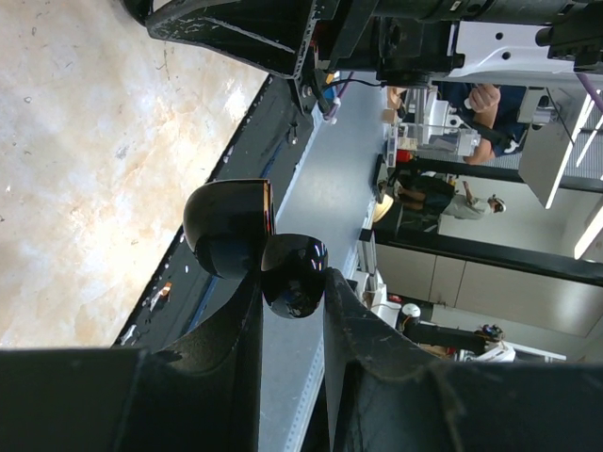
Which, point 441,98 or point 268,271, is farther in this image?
point 441,98

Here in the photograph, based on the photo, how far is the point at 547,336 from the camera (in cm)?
395.3

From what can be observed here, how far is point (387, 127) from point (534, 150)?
0.45m

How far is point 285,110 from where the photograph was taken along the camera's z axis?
1.378ft

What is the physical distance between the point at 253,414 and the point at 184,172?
0.709ft

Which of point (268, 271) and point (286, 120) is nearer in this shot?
point (268, 271)

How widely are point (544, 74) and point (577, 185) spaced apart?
479.0 centimetres

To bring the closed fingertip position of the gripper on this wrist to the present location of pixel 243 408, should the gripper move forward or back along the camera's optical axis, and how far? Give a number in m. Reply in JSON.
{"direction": "back", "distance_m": 0.070}

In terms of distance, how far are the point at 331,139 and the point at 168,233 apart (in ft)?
1.14

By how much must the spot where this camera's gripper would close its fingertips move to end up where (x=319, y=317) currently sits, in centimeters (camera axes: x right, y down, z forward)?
(3.2, 13.4, 53.2)

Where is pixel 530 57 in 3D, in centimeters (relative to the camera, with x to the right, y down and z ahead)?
(21.3, -15.7, 37.9)

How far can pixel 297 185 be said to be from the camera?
48.0cm

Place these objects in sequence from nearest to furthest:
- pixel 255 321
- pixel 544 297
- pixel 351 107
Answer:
pixel 255 321
pixel 351 107
pixel 544 297

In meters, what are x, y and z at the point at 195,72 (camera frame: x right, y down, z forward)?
(-0.073, -0.106, 0.277)

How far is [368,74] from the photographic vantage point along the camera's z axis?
0.64 m

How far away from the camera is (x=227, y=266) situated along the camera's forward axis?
140 millimetres

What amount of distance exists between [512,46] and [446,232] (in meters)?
4.21

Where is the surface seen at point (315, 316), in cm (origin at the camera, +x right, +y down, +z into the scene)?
(2.1, 14.6, 65.4)

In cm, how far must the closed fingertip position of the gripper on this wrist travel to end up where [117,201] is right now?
13.7

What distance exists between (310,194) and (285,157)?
0.11 meters

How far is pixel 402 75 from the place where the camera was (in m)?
0.42

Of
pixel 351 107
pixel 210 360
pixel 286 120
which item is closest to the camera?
pixel 210 360

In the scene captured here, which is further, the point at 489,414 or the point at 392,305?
the point at 392,305

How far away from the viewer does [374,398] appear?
6.1 centimetres

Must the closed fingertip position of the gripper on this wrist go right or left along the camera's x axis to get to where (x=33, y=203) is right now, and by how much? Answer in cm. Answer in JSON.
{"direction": "left", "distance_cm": 12.2}

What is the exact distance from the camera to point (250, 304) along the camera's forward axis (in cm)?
10.8

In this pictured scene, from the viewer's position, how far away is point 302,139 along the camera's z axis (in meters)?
0.47
